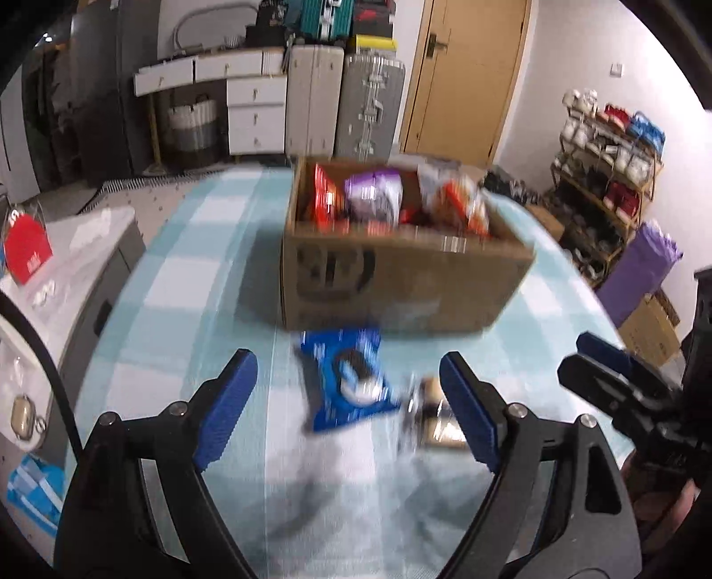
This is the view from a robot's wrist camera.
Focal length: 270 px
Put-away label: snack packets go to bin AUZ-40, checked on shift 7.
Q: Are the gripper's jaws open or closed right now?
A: The gripper is open, with its jaws spread apart.
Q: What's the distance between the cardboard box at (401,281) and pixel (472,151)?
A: 335.2 cm.
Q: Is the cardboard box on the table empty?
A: No, it has several colourful packets inside.
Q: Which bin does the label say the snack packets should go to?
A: The label says they go to bin AUZ-40.
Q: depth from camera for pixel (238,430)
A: 19.3 cm.
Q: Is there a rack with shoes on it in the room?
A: Yes, a rack holding several pairs of shoes stands on the right.
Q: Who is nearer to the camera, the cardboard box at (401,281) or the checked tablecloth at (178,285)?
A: The cardboard box.
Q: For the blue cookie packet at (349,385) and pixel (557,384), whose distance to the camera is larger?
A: Pixel (557,384).
